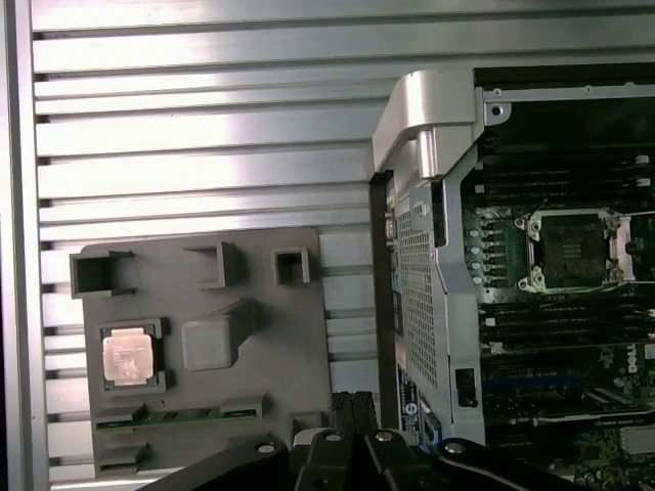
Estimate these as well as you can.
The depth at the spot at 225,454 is 0.10 metres.
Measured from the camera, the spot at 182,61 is 0.38 metres away.
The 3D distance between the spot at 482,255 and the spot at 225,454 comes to 0.31 metres.
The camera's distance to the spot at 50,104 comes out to 0.38 metres.
